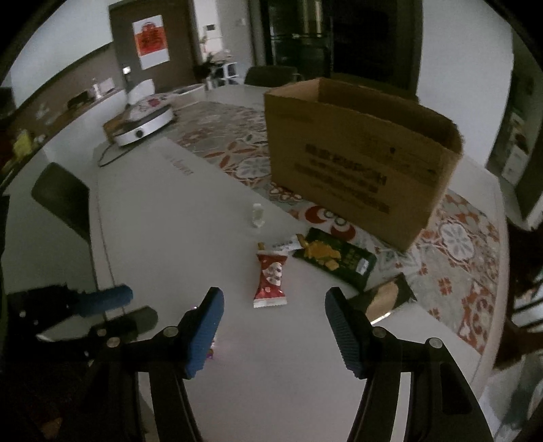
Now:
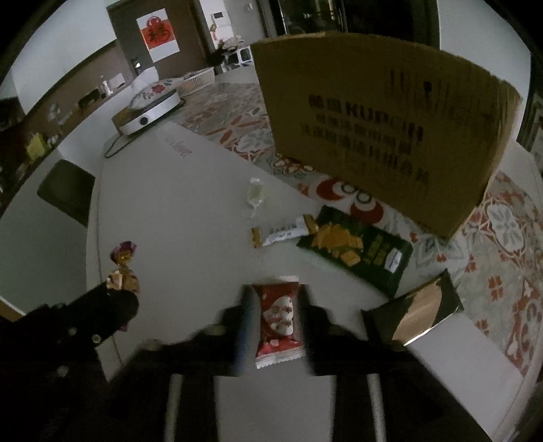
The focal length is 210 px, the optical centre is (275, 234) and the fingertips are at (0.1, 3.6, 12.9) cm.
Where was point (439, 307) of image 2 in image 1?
[396, 298]
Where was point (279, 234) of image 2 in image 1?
[279, 247]
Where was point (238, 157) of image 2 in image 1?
[238, 183]
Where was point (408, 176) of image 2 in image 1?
[374, 208]
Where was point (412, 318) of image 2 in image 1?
[376, 305]
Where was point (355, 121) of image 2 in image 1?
[339, 167]
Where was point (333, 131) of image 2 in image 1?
[321, 172]
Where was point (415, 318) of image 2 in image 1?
[379, 305]
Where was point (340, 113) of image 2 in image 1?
[328, 160]
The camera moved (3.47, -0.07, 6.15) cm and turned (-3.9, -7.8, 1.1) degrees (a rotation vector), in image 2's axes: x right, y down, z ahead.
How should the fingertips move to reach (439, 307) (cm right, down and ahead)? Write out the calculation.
Match in image 1: (396, 298)
Lens distortion: too large to triangulate
Depth by eye ≈ 10.9 cm
Right of the camera ≈ 11.8 cm
Down from the camera ≈ 5.3 cm
Offset = (right, down, depth) - fingertips = (11.8, 5.3, 10.9) - (0.1, 3.6, 12.9) = (11.7, 1.7, -2.0) cm
Is that point where the fingertips would close? no
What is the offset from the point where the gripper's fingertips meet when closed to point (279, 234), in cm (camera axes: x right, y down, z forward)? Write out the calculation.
Match in image 1: (279, 247)
Lens distortion: small
Corrected for the turn = (279, 247) rotated by (3.9, 7.8, -1.1) degrees = (308, 232)
Shift in x = 308 - 279 = 29 px
Pixels from centre = 308 - 275 = 33 px
Depth = (focal length · move right - pixels from centre · move ahead) / shift = (210 · 3.47 - 33 · 6.15) / 29 = (728.7 - 202.95) / 29 = 525.75 / 29 = 18.1 cm
Right of the camera = (x - centre x) · depth / focal length = (279 - 275) · 18.1 / 210 = 0.3 cm
Down from the camera = (y - centre y) · depth / focal length = (234 - 234) · 18.1 / 210 = 0.0 cm
Offset = (right, down, depth) - fingertips = (0.3, 0.0, 18.1) - (0.1, 3.6, 12.9) = (0.2, -3.6, 5.2) cm
Is that point where the fingertips would close? no
